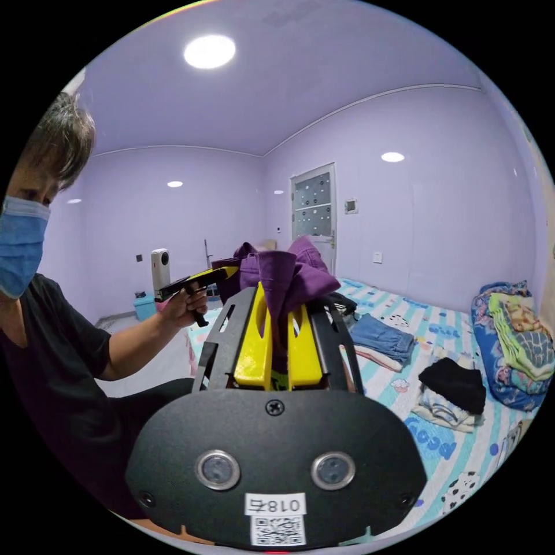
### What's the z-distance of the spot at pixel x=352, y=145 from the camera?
4.7 feet

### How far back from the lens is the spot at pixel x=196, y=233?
8.1 feet

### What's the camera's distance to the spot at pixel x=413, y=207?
3.7 feet

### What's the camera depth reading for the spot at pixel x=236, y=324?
0.3 feet

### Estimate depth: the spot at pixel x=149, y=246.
6.8 feet

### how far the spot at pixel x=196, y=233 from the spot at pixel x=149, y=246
2.7 feet

